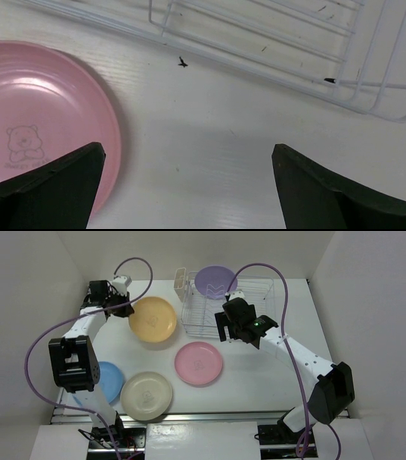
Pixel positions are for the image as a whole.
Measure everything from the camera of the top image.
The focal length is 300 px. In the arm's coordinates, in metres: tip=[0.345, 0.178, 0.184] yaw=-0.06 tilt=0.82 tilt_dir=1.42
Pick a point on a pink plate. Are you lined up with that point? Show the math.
Pink plate: at (18, 120)
Where the gripper would land if lowered straight down: (178, 120)
Offset right in the picture ≈ -0.160 m
Offset up in the picture ≈ 0.000 m
Picture right, in the arm's axes = (cos(yaw), sin(yaw)) = (cos(-0.06), sin(-0.06)) = (0.998, -0.060)
Picture up, in the arm's axes = (-sin(yaw), cos(yaw)) = (0.060, 0.998)
Move = offset right × picture right + offset up × picture up = -0.160 × (0.998, -0.060) + 0.000 × (0.060, 0.998) = (-0.160, 0.010) m
Goal = tip + move = (0.345, 0.178) + (-0.160, 0.010) = (0.185, 0.188) m
Length of the move = √((-0.160)² + 0.010²) = 0.160 m
Lined up (within 0.02 m)? 0.160 ≥ 0.02, so no
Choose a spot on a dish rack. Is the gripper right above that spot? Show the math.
Dish rack: at (252, 0)
Where the gripper would land if lowered straight down: (178, 120)
Offset right in the picture ≈ 0.078 m
Offset up in the picture ≈ 0.128 m
Picture right, in the arm's axes = (cos(yaw), sin(yaw)) = (cos(-0.06), sin(-0.06)) = (0.998, -0.060)
Picture up, in the arm's axes = (-sin(yaw), cos(yaw)) = (0.060, 0.998)
Move = offset right × picture right + offset up × picture up = 0.078 × (0.998, -0.060) + 0.128 × (0.060, 0.998) = (0.086, 0.123) m
Goal = tip + move = (0.345, 0.178) + (0.086, 0.123) = (0.431, 0.301) m
Length of the move = √(0.086² + 0.123²) = 0.150 m
Lined up (within 0.02 m)? 0.150 ≥ 0.02, so no
